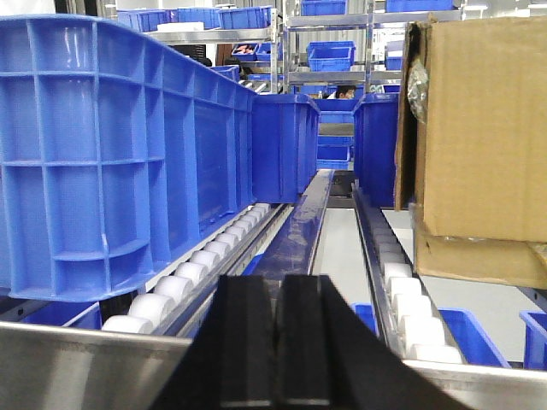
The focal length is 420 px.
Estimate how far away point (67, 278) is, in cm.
26.2
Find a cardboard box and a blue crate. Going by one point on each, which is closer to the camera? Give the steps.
Cardboard box: at (478, 136), depth ≈ 30.3 cm
Blue crate: at (110, 145), depth ≈ 26.1 cm
Comparison: 26.1 < 30.3
Answer: blue crate
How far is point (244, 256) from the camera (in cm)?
43.2
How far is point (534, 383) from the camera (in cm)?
17.5
